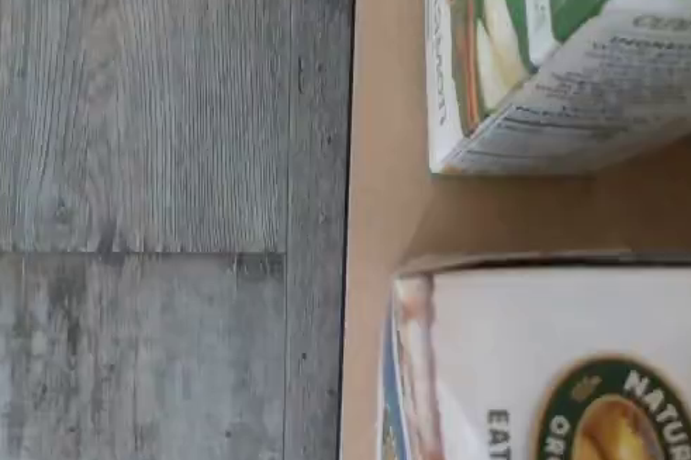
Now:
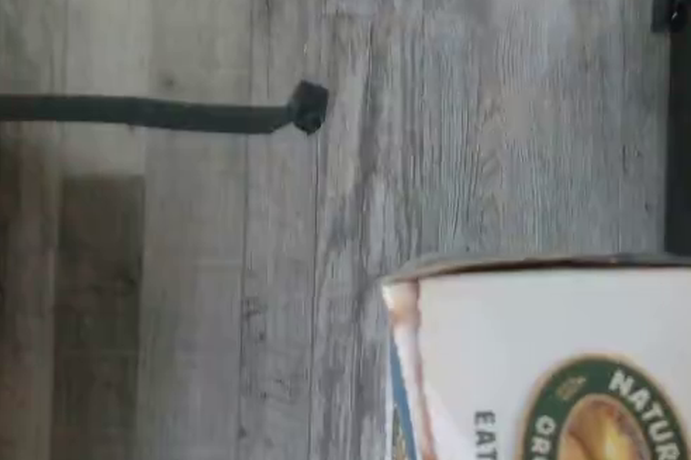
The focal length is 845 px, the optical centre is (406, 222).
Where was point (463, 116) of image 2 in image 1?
[63, 8]
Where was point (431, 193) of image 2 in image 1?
[10, 119]
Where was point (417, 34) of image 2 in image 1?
out of view
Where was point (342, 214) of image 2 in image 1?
out of view
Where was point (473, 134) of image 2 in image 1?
[77, 35]
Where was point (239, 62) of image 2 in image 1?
out of view
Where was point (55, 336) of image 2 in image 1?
out of view
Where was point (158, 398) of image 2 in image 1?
out of view
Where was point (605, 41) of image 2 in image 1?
out of view
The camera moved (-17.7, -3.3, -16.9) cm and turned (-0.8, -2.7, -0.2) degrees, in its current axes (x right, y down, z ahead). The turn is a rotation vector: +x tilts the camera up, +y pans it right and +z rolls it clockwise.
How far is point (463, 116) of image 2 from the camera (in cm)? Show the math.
Same point in image 1: (63, 8)
Lens distortion: small
With the camera's turn undone = (63, 8) rotated by (0.8, 2.7, 0.2) degrees = (108, -2)
Shift in x = 108 - 463 = -355 px
Pixels from centre = 108 - 406 = -298 px
Depth = (focal length × move right - pixels from centre × move ahead) / shift = (845 × (-17.7) - (-298) × (-16.9)) / (-355) = (-14956.5 - 5036.2) / (-355) = -19992.7 / (-355) = 56.3 cm
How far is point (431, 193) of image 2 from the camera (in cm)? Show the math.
Same point in image 1: (10, 119)
Lens distortion: small
With the camera's turn undone = (10, 119) rotated by (0.8, 2.7, 0.2) degrees = (57, 108)
Shift in x = 57 - 431 = -374 px
Pixels from centre = 57 - 406 = -349 px
Depth = (focal length × move right - pixels from centre × move ahead) / shift = (845 × (-17.7) - (-349) × (-16.9)) / (-374) = (-14956.5 - 5898.1) / (-374) = -20854.6 / (-374) = 55.8 cm
